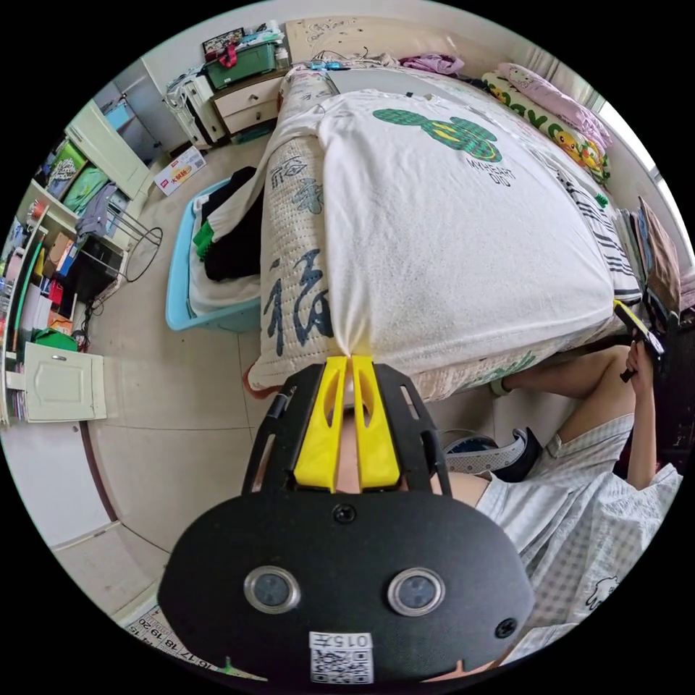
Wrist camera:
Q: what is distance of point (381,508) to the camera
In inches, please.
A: Approximately 1.8 in.
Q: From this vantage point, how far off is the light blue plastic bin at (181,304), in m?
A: Approximately 0.550 m.
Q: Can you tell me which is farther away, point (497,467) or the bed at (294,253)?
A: Point (497,467).
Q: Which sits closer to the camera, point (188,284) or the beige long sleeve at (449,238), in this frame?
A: The beige long sleeve at (449,238).
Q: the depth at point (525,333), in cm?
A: Approximately 19.7 cm.
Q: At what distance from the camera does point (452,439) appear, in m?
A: Approximately 0.759 m.
